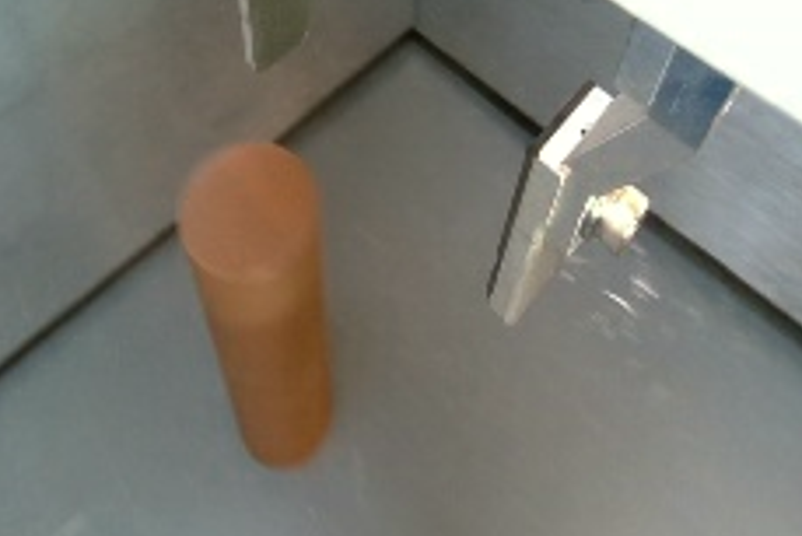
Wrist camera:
**How much jaw opening does the plain brown cylinder peg require?**
About 3.6cm, judging by the image.

**Depth estimate for the plain brown cylinder peg, please.**
I'd say 15.8cm.

